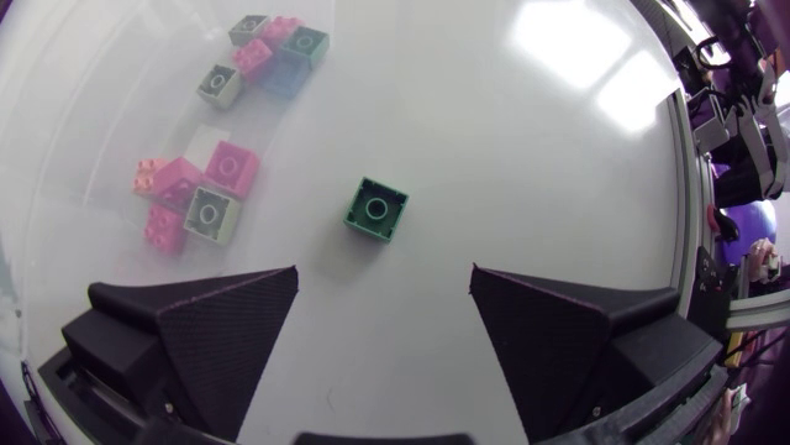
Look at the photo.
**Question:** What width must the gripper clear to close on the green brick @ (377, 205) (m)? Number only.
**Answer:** 0.032

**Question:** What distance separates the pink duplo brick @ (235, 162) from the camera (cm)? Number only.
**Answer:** 17.4

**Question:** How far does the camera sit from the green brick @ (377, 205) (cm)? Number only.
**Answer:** 17.9

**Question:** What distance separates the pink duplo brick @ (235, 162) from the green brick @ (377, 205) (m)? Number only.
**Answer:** 0.104

